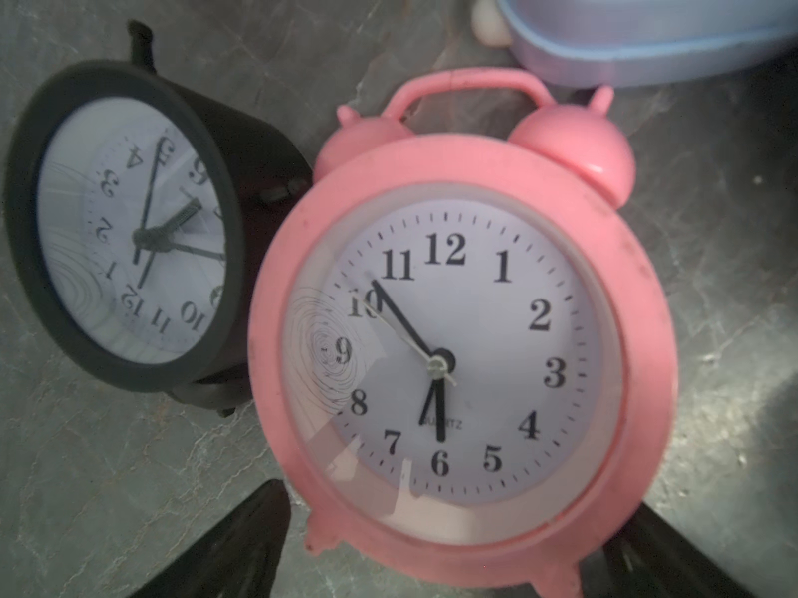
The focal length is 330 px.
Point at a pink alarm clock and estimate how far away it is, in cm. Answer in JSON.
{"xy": [462, 341], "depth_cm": 8.5}
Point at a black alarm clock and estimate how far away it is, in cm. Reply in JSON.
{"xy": [155, 185], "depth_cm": 9.8}
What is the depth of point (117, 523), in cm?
17.2
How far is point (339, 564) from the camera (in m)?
0.145
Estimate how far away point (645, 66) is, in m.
0.085
